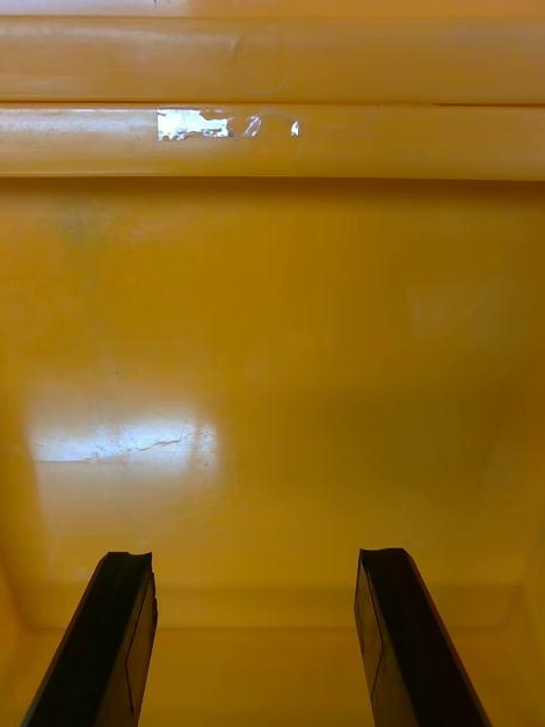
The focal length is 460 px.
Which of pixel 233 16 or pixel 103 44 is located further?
pixel 233 16

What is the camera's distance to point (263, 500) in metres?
0.236

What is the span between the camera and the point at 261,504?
0.237m

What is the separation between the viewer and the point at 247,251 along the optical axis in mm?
175

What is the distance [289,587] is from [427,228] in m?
0.210

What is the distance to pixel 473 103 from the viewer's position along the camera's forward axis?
98 millimetres

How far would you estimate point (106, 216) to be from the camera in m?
0.168

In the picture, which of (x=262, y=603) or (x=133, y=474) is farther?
(x=262, y=603)

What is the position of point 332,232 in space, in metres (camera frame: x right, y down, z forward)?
(0.023, -0.050, 0.172)

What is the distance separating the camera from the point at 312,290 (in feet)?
0.601

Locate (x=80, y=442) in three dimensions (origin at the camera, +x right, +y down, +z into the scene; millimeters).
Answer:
(-92, 38, 217)

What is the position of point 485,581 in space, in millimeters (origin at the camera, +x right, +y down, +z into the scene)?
(122, 125, 266)

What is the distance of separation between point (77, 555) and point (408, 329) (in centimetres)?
21.6

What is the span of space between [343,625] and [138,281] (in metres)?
0.240

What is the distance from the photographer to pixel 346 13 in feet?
0.459

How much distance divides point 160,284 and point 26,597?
0.721ft

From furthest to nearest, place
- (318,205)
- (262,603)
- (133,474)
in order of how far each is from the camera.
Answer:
(262,603)
(133,474)
(318,205)

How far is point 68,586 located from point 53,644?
0.143 ft

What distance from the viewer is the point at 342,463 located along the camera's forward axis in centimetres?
22.5

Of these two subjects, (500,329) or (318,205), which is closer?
(318,205)

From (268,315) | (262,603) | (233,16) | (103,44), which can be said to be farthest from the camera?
(262,603)

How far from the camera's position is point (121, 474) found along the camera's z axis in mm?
227

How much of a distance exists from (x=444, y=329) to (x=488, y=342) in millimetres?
21
